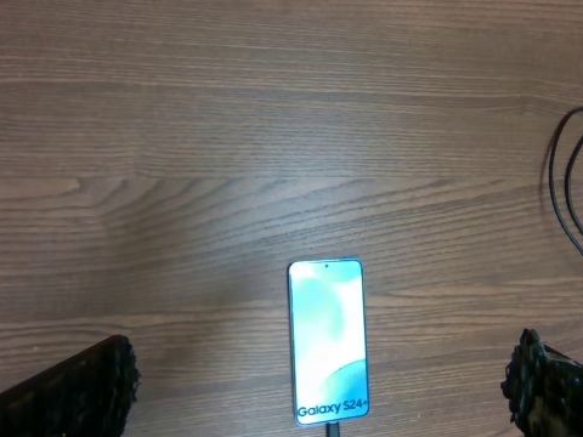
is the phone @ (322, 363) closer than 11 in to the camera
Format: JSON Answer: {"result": false}
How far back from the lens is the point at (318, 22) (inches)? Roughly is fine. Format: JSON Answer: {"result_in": 16}
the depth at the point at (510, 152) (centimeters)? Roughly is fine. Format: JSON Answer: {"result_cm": 44}
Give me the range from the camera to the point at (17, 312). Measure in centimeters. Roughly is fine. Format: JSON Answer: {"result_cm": 36}
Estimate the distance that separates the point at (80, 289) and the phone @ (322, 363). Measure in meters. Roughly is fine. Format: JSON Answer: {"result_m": 0.23}
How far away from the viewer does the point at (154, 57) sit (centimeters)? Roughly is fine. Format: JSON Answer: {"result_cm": 39}
